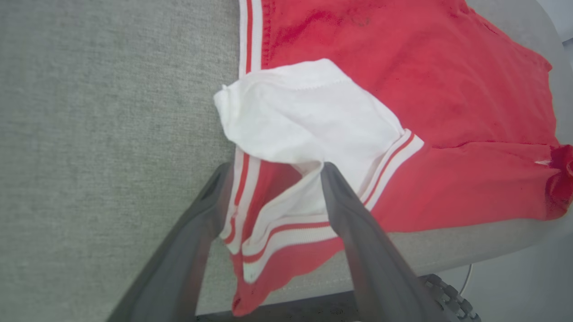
Prompt: Which is nearer to us in this shot, the spot at (503,208) or the spot at (106,252)?
Response: The spot at (106,252) is nearer.

Prompt: how far away is the spot at (199,62) from the camera in this shot
Response: Around 128 mm.

Prompt: In this photo, does the bare grey woven cushion at (87,134) lie less than 80 mm from the point the shot was taken from?
Response: no

Prompt: How far away does the spot at (114,166) sit from the point where this was shot?
Response: Estimated at 112 mm.

Prompt: Between the bare grey woven cushion at (87,134) and the spot at (106,252), how far is it?
Response: ~60 mm

Prompt: Estimate the depth separation of the spot at (344,49) relative to the spot at (164,99).
Response: That's about 40 mm.

